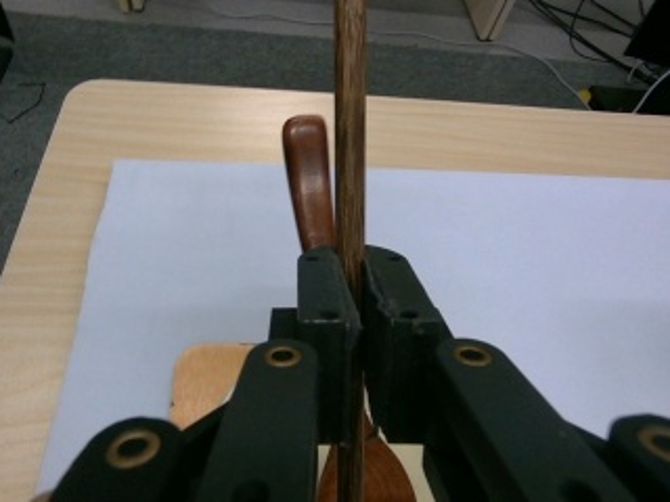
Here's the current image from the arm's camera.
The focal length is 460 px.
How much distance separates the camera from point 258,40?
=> Estimated at 143.7 cm.
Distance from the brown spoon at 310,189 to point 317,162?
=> Around 0.9 cm.
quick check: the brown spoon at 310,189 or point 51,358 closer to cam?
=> the brown spoon at 310,189
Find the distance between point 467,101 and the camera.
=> That's 143.8 cm.
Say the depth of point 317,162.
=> Roughly 14.4 cm from the viewpoint.
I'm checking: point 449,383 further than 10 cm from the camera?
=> no
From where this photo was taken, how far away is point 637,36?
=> 136.2 cm, roughly.
